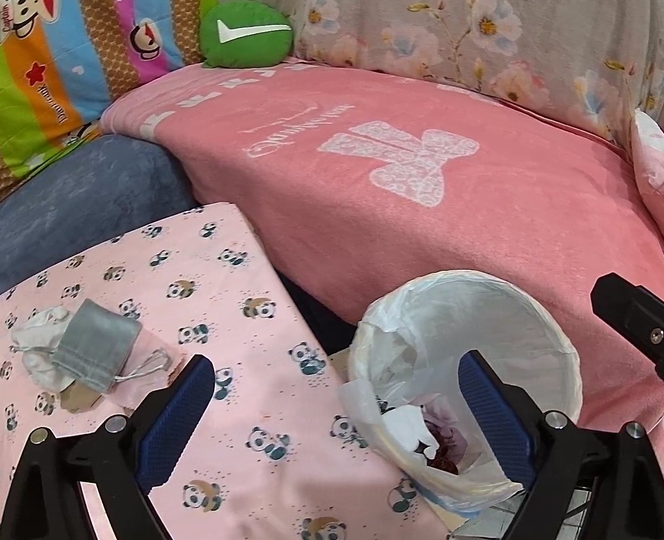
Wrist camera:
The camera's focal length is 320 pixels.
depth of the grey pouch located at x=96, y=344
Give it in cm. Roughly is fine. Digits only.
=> 26
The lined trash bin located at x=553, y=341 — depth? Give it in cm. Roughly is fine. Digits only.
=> 30
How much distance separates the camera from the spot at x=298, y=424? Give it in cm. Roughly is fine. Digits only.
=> 25
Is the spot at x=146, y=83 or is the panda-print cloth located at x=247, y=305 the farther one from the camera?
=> spot at x=146, y=83
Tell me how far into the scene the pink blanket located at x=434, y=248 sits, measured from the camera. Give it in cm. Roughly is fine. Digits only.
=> 38
